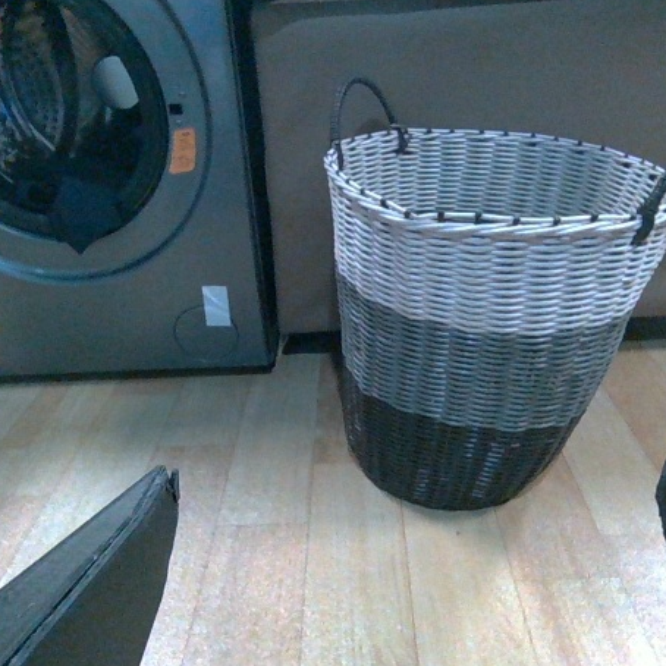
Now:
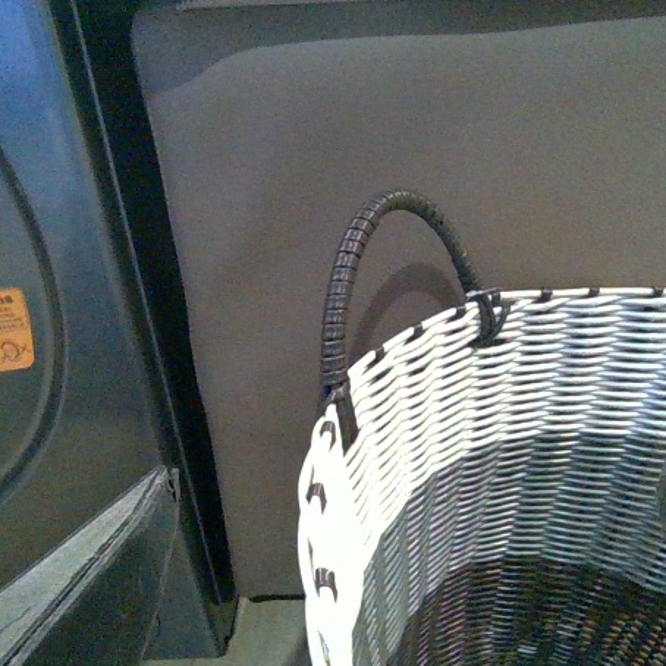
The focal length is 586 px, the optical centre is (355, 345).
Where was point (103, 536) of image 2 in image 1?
on the gripper
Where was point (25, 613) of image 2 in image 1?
on the gripper
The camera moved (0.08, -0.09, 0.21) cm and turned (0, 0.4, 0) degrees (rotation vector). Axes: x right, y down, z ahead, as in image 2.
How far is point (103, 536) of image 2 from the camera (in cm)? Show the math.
Match in image 1: it moves with the camera, so can't triangulate
Depth by eye: about 7.8 cm
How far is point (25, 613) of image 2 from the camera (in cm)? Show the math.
Match in image 1: it moves with the camera, so can't triangulate
Depth by eye: about 6.4 cm
